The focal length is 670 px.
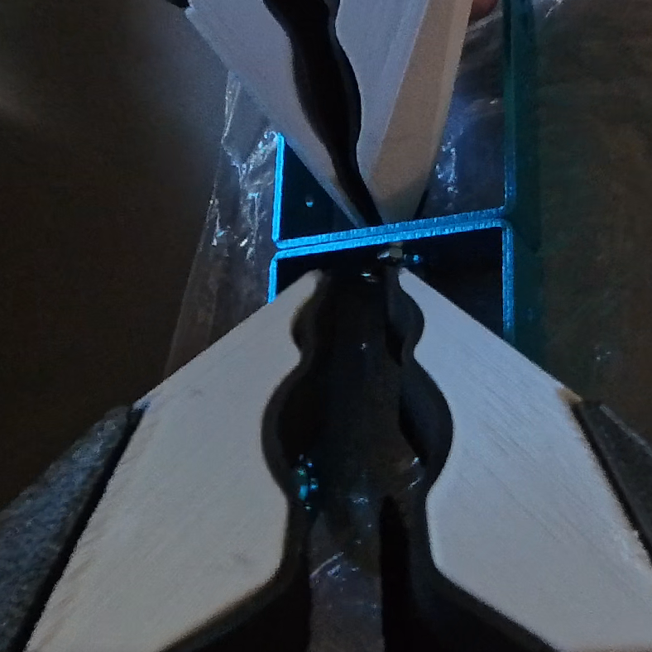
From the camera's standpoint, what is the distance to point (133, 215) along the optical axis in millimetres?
221

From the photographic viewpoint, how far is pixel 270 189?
0.193m

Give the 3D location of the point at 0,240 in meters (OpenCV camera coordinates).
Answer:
(-0.119, -0.031, 0.255)

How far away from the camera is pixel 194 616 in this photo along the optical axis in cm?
6.7

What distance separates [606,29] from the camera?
152mm

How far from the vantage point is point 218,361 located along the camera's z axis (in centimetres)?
10.5

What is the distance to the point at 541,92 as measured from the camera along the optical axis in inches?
6.17

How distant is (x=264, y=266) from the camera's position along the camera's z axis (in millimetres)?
189

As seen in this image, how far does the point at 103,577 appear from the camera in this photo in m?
0.072

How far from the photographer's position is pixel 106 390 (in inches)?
8.26
